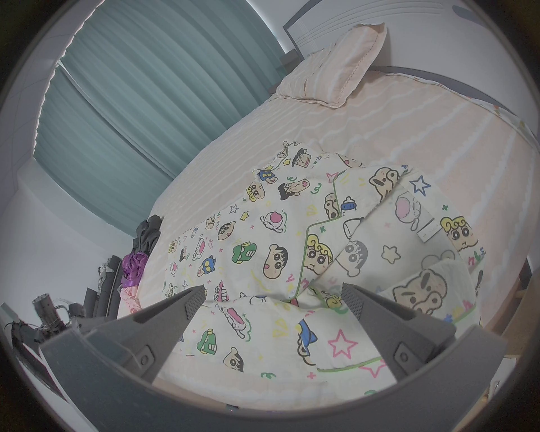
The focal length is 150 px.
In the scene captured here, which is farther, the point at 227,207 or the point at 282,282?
the point at 227,207

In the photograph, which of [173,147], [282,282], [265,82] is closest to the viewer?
[282,282]

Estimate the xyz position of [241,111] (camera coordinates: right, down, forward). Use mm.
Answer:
(-279, -1033, 1231)

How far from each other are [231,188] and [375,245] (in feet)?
1.235

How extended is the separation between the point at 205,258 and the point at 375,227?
322 millimetres

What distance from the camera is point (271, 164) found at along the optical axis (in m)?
0.350

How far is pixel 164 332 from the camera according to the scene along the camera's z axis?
0.045 m

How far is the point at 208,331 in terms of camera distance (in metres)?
0.188

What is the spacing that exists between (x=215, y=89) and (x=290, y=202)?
149.7 cm

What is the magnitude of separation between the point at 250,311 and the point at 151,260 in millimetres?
617

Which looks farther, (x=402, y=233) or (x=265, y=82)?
(x=265, y=82)

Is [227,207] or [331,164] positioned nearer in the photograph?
[331,164]

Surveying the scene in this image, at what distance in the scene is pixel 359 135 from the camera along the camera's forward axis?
24.3 cm

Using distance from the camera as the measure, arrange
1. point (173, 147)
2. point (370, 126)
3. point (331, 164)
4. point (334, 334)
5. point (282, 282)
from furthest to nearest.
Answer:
1. point (173, 147)
2. point (370, 126)
3. point (331, 164)
4. point (282, 282)
5. point (334, 334)

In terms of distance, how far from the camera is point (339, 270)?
0.493 ft

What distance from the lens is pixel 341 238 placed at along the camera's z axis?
0.164 m

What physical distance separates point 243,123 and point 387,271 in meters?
1.078

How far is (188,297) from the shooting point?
0.227 feet

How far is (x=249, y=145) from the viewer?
20.93 inches

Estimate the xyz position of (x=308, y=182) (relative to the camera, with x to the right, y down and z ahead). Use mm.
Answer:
(65, -57, 241)

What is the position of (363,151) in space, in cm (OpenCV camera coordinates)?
(16.3, -11.2, 21.4)

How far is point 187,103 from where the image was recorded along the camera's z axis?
1049 millimetres

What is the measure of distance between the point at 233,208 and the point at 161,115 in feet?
5.070
